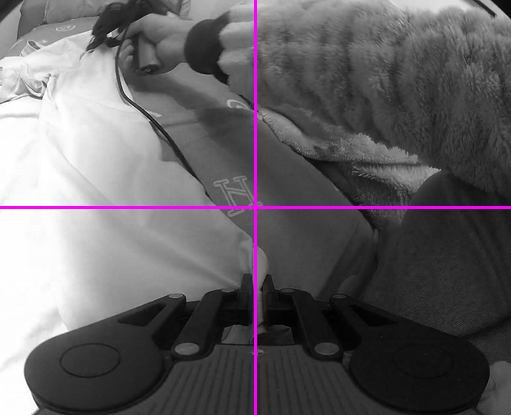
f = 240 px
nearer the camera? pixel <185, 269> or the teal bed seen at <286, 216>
From the camera's viewpoint, the closer of pixel <185, 269> and the teal bed seen at <286, 216> is pixel <185, 269>.
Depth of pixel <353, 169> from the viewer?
In camera coordinates, pixel <353, 169> has a depth of 347 mm.
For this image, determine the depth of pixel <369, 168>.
From the viewpoint of this photo, pixel <369, 168> is 328 mm away.
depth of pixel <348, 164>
In this image, the depth of pixel <348, 164> is roughly 348 mm.
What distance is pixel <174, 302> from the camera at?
As far as I can tell, pixel <174, 302> is 91 mm from the camera.
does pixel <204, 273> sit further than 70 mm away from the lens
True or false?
true
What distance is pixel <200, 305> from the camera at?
The picture puts pixel <200, 305> at a depth of 90 mm.
